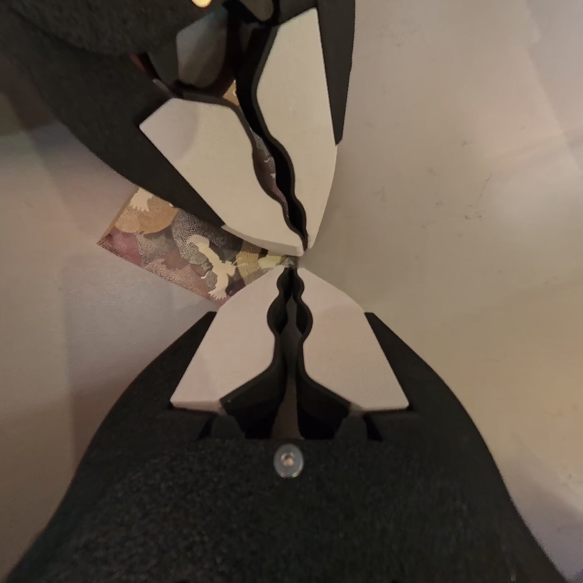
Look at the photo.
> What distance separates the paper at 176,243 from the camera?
~5.4 in.
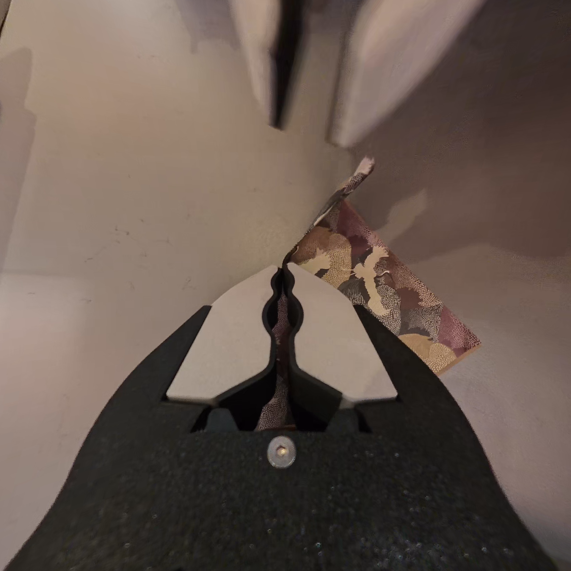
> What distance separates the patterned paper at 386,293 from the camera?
~5.2 in.
